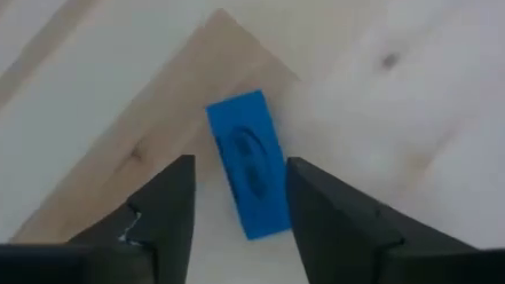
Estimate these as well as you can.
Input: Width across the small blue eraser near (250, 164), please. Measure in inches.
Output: That'd be about 0.8 in.
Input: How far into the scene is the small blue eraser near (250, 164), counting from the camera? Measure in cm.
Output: That's 12.4 cm.
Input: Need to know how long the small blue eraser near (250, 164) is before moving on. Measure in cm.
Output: Looks like 4.8 cm.
